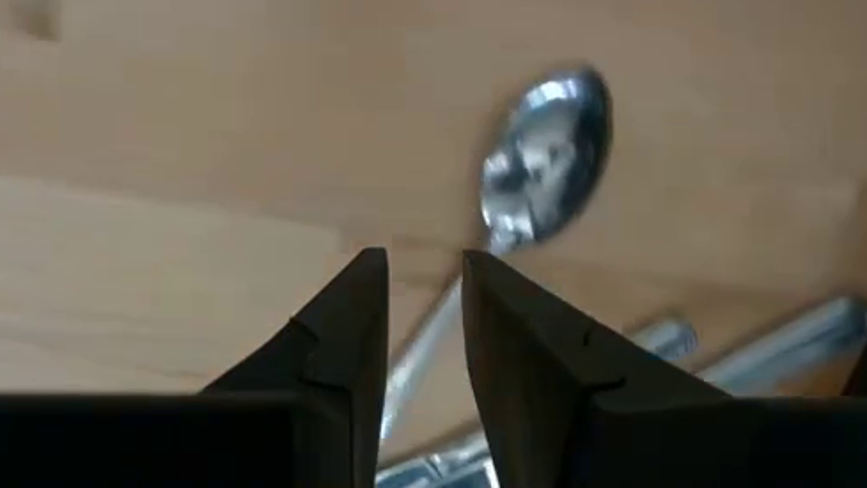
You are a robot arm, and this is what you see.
Which way should the end effector shift to line up with the spoon at (546, 162), left or right?
a) right b) left
Answer:
a
What's the along-axis gap between the gripper tips and the spoon at (546, 162)?
a) 5.2 inches b) 3.2 inches
Answer:
b
